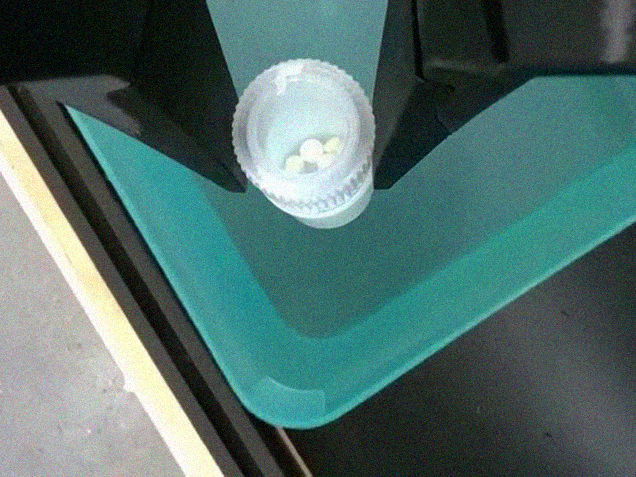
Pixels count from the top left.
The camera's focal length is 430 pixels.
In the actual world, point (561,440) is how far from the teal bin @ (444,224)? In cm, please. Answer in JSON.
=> {"result_cm": 10.3}
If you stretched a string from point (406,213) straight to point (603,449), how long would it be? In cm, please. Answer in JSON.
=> {"result_cm": 12.9}
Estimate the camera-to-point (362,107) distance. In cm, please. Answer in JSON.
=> {"result_cm": 9.2}
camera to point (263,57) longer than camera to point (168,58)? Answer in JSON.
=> {"result": true}
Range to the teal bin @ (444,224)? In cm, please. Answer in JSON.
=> {"result_cm": 17.6}
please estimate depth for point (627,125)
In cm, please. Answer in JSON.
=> {"result_cm": 17.3}
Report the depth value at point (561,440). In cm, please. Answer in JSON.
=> {"result_cm": 17.2}
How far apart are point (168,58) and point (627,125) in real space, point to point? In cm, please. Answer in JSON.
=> {"result_cm": 18.6}
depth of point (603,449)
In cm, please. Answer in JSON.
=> {"result_cm": 17.1}
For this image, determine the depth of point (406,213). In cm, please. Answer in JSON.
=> {"result_cm": 17.7}
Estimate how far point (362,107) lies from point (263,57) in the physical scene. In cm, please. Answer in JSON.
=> {"result_cm": 10.8}
